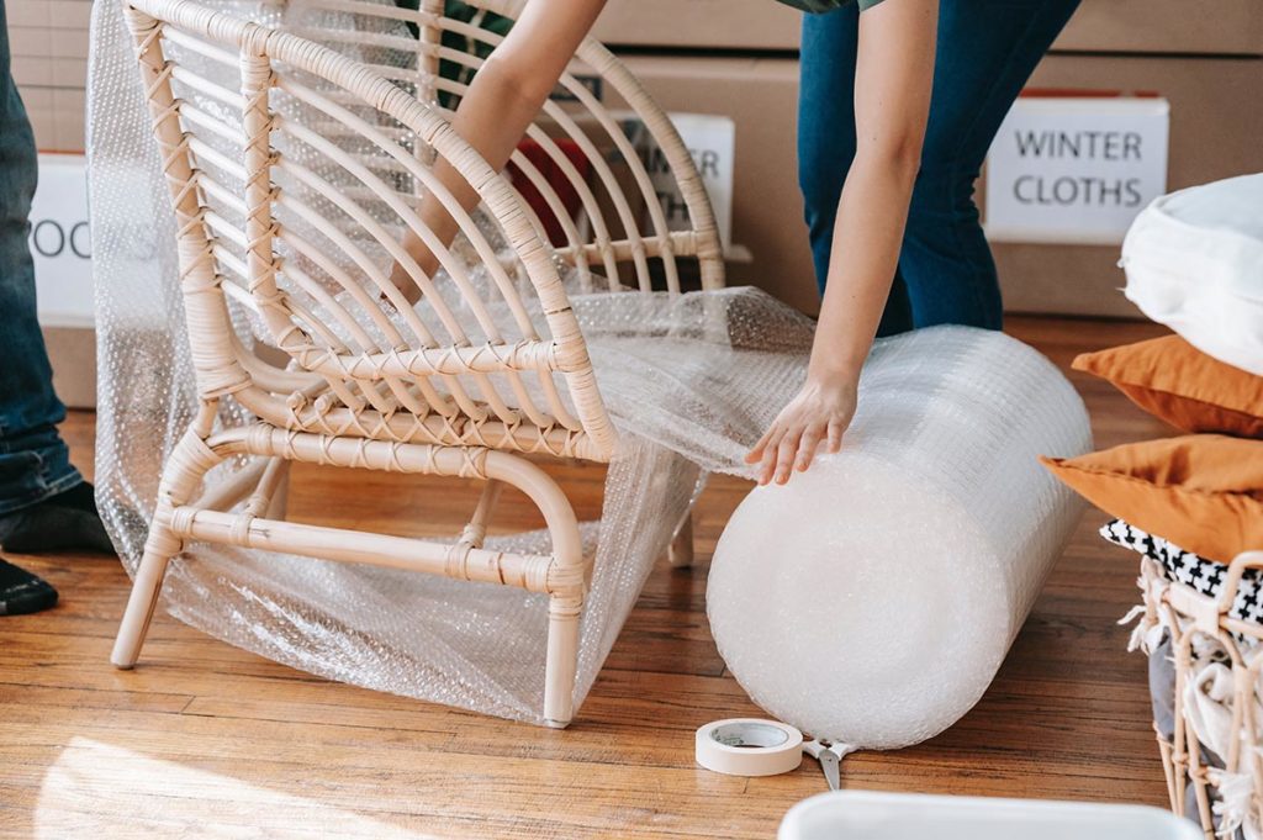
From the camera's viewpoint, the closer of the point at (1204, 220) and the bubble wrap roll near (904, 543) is the point at (1204, 220).
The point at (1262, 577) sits 7.4 feet from the camera.
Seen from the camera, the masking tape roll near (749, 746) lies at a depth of 9.3 feet.
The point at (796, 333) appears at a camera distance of 10.8 feet.
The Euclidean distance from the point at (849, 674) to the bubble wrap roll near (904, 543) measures 0.6 feet.
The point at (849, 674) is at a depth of 9.2 feet.
